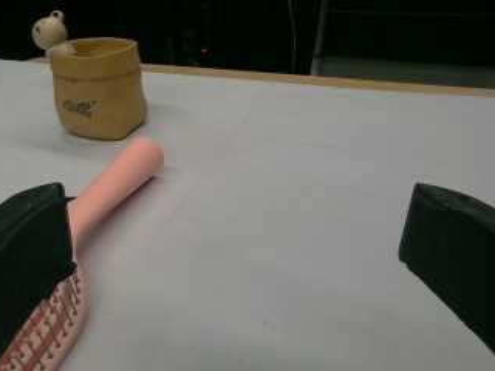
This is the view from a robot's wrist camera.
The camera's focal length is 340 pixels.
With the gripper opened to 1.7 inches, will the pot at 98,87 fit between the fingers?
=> No.
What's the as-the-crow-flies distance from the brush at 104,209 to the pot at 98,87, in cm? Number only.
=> 12.5
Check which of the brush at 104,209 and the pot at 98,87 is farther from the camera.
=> pot
